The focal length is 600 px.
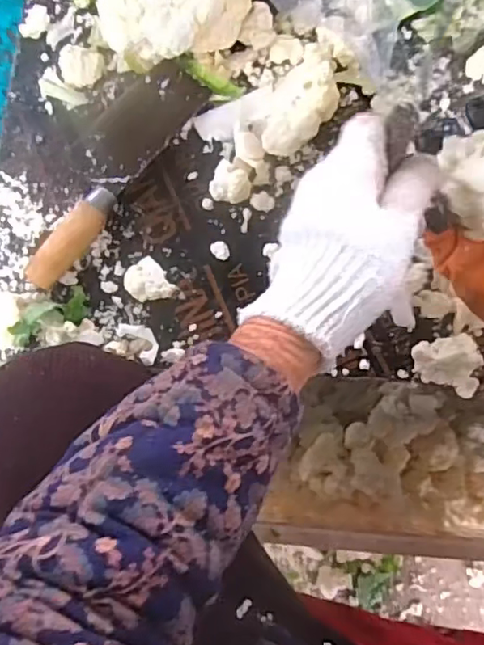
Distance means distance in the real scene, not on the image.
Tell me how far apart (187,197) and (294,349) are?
25.5 centimetres

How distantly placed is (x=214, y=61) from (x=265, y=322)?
310 mm

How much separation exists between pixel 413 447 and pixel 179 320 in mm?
297

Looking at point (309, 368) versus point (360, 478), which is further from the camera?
point (360, 478)

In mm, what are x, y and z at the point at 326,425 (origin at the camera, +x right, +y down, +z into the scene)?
(88, 107, 631)

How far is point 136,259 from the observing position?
1.634ft

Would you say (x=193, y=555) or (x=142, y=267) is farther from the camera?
(x=142, y=267)

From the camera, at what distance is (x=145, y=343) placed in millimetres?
482

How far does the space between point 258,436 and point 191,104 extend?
0.331 m

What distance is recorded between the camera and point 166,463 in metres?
0.269

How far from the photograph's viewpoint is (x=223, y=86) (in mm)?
512

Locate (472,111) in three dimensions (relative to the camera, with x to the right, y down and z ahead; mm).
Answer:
(199, -182, 515)

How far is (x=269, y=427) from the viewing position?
290mm

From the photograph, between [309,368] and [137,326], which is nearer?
[309,368]

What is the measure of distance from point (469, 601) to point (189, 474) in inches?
24.99

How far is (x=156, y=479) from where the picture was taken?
267 millimetres

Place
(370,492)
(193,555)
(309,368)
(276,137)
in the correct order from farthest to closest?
(370,492)
(276,137)
(309,368)
(193,555)

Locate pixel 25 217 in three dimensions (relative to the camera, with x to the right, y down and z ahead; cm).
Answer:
(-18.5, -9.0, 51.3)

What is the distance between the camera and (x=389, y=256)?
310 millimetres

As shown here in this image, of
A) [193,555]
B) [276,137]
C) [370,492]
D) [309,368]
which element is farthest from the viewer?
[370,492]

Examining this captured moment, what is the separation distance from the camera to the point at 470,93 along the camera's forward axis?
1.701ft

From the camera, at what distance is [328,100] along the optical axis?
47.6cm

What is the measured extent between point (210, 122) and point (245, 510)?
34.8 centimetres
